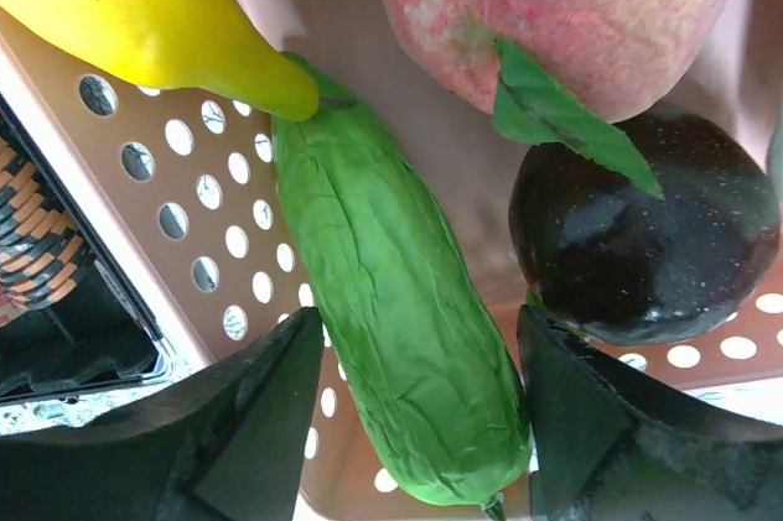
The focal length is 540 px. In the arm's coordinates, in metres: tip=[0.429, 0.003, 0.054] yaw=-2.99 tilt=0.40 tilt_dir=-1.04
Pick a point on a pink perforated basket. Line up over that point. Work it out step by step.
Pink perforated basket: at (177, 206)
Where the gripper would land: (419, 314)
Gap right in the image ≈ -0.053 m
Gap up in the image ≈ 0.037 m
Image right, in the arm's axes = (cos(yaw), sin(yaw)) = (cos(-2.99), sin(-2.99)) = (-0.989, -0.151)
Image up, in the arm's axes = (-sin(yaw), cos(yaw)) = (0.151, -0.989)
Move = gap right · image right + gap up · image up = -0.053 · (-0.989, -0.151) + 0.037 · (0.151, -0.989) = (0.058, -0.029) m
Goal = tip + move = (0.429, 0.003) + (0.058, -0.029) = (0.487, -0.026) m
Length of the move = √(0.058² + (-0.029)²) = 0.065 m
Lined up before the move (within 0.02 m)? 0.065 ≥ 0.02, so no
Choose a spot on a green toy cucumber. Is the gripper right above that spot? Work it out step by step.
Green toy cucumber: at (388, 255)
Where the gripper would land: (419, 314)
Gap right in the image ≈ -0.005 m
Gap up in the image ≈ 0.025 m
Image right, in the arm's axes = (cos(yaw), sin(yaw)) = (cos(-2.99), sin(-2.99)) = (-0.989, -0.151)
Image up, in the arm's axes = (-sin(yaw), cos(yaw)) = (0.151, -0.989)
Move = gap right · image right + gap up · image up = -0.005 · (-0.989, -0.151) + 0.025 · (0.151, -0.989) = (0.009, -0.024) m
Goal = tip + move = (0.429, 0.003) + (0.009, -0.024) = (0.438, -0.021) m
Length of the move = √(0.009² + (-0.024)²) = 0.026 m
Lined up (within 0.02 m)? 0.026 ≥ 0.02, so no
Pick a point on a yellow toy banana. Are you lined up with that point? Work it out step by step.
Yellow toy banana: at (140, 8)
Where the gripper would land: (419, 314)
Gap right in the image ≈ -0.040 m
Gap up in the image ≈ 0.081 m
Image right, in the arm's axes = (cos(yaw), sin(yaw)) = (cos(-2.99), sin(-2.99)) = (-0.989, -0.151)
Image up, in the arm's axes = (-sin(yaw), cos(yaw)) = (0.151, -0.989)
Move = gap right · image right + gap up · image up = -0.040 · (-0.989, -0.151) + 0.081 · (0.151, -0.989) = (0.052, -0.074) m
Goal = tip + move = (0.429, 0.003) + (0.052, -0.074) = (0.481, -0.071) m
Length of the move = √(0.052² + (-0.074)²) = 0.090 m
Lined up (within 0.02 m)? 0.090 ≥ 0.02, so no
